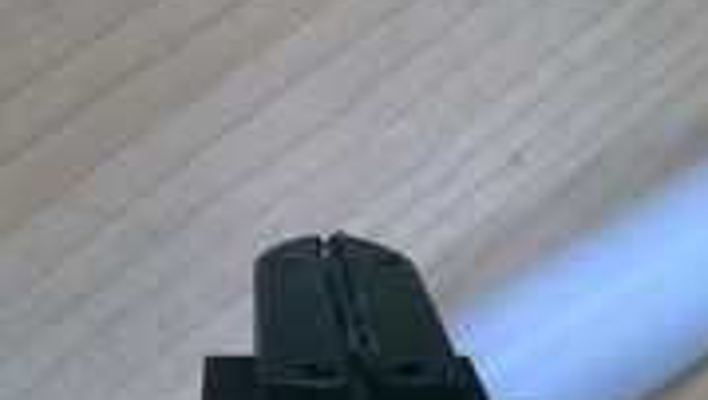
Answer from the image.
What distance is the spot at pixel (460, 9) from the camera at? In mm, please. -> 165 millimeters
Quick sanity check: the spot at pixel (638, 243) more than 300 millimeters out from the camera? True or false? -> False
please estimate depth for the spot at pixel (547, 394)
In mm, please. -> 106 millimeters
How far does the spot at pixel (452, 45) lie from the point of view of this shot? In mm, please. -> 162 millimeters
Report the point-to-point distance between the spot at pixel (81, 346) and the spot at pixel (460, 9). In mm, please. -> 92 millimeters
